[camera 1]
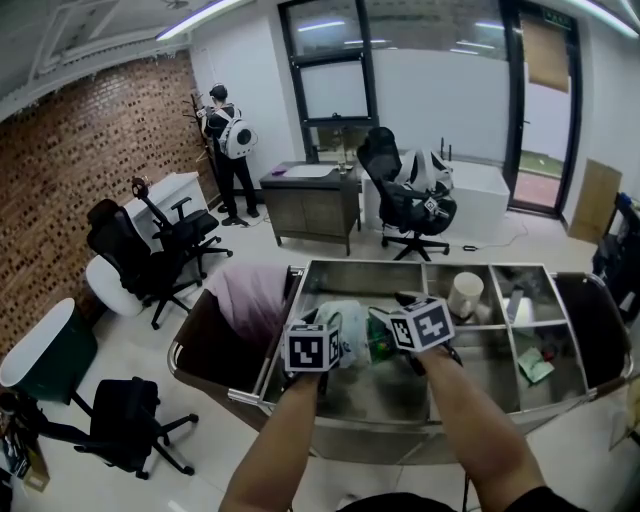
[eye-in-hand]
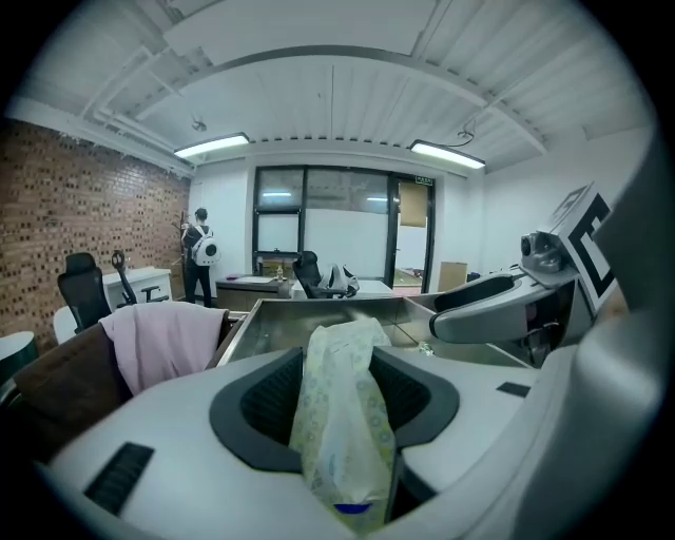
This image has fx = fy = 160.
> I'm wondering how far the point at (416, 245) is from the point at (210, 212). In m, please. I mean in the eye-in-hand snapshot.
4.05
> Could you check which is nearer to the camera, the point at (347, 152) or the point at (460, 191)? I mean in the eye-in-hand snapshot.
point at (347, 152)
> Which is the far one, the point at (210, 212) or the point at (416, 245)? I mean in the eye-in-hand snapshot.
point at (416, 245)
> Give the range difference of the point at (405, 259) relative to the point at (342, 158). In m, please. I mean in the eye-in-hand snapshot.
0.54
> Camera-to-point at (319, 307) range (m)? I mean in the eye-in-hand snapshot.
0.34
